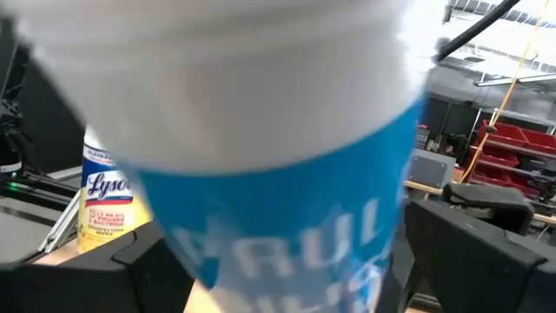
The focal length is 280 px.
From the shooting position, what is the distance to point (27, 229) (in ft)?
1.529

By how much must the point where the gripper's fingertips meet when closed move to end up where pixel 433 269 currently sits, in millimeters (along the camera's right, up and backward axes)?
(38, -16, 22)

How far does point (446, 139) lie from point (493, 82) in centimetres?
107.9

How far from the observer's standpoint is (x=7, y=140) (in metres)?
0.532

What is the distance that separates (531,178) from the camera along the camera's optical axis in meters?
3.149

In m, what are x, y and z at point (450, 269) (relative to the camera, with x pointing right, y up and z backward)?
(0.049, -0.032, -0.080)

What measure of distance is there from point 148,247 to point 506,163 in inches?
173.11

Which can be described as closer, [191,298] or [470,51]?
[191,298]

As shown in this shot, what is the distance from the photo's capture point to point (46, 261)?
0.406 m

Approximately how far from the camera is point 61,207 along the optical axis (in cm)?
53.3

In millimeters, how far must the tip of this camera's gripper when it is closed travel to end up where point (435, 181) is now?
2088

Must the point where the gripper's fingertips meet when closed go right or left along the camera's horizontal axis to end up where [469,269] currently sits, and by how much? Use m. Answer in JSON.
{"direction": "right", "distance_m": 0.039}

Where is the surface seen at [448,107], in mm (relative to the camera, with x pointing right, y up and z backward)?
(2446, 739, -4041)

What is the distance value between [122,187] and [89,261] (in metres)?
0.389

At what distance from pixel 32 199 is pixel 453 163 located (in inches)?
82.74

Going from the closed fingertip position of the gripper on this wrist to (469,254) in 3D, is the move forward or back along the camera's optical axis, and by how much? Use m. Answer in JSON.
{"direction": "back", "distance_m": 0.036}

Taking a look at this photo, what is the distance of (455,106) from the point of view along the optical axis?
4019 millimetres

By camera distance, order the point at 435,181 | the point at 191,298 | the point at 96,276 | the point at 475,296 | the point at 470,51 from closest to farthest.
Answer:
1. the point at 96,276
2. the point at 475,296
3. the point at 191,298
4. the point at 435,181
5. the point at 470,51

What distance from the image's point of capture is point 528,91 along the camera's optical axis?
409.1cm

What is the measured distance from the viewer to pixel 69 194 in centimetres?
57.0

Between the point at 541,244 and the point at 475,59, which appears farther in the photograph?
the point at 475,59

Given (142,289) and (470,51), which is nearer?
(142,289)

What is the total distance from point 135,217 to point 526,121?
5253 millimetres

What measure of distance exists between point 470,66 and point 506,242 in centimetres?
493.5

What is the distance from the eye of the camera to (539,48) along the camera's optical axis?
371.7 cm

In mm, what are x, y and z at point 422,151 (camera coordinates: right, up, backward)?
(987, 47, -1932)

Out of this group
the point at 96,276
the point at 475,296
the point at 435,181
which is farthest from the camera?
the point at 435,181
